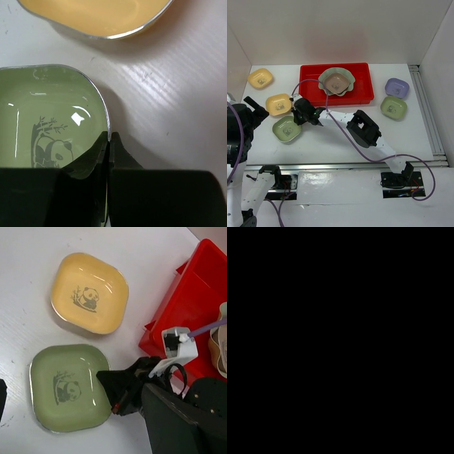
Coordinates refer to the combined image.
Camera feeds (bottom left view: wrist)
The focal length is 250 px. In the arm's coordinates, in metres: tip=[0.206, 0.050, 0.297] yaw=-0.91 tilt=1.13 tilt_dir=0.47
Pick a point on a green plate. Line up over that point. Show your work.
Green plate: at (68, 387)
Going straight down, the gripper lands at: (15, 401)
Offset right in the picture: about 0.089 m
Offset up in the picture: about 0.027 m
Picture right, in the arm's axes = (cos(yaw), sin(yaw)) = (cos(-0.91), sin(-0.91)) = (0.614, -0.790)
Picture up, in the arm's axes = (-sin(yaw), cos(yaw)) = (0.790, 0.614)
Move = offset right * picture right + offset up * picture up = 0.089 * (0.614, -0.790) + 0.027 * (0.790, 0.614) = (0.076, -0.054) m
Goal = tip + move = (0.206, 0.050) + (0.076, -0.054) = (0.282, -0.004) m
Distance to move = sqrt(0.076^2 + (-0.054)^2) = 0.093 m
Lined up before moving (within 0.02 m)? 0.093 >= 0.02, so no
